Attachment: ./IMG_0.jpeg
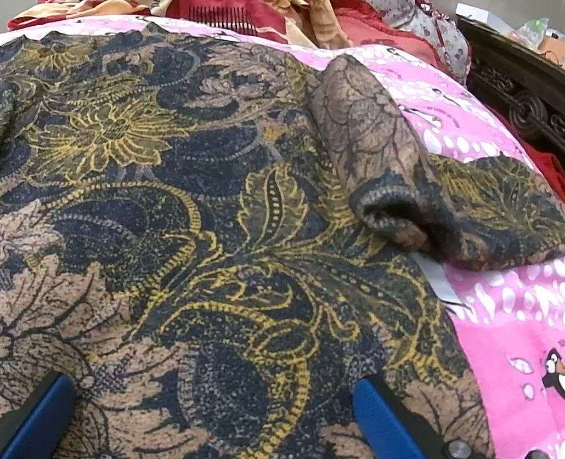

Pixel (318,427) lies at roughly 9.2cm from the camera.
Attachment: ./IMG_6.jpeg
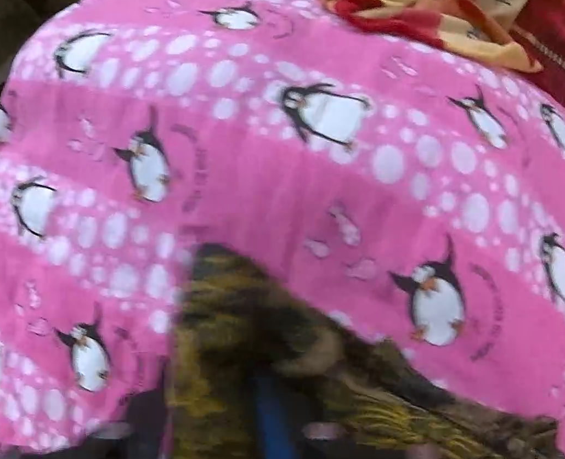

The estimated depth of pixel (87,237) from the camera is 22.3cm.
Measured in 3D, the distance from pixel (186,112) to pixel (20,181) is 17.7cm.
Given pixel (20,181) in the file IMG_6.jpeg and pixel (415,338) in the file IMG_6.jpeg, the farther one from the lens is pixel (20,181) in the file IMG_6.jpeg.
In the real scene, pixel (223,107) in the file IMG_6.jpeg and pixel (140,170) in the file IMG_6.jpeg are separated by 7.3cm, point to point.
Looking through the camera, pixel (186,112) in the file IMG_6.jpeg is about 20.3cm away.
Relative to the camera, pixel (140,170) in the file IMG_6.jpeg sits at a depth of 21.6cm.
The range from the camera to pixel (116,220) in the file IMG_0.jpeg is 13.7cm.
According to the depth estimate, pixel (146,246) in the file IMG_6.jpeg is 22.0cm from the camera.
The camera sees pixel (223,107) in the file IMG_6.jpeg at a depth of 20.0cm.
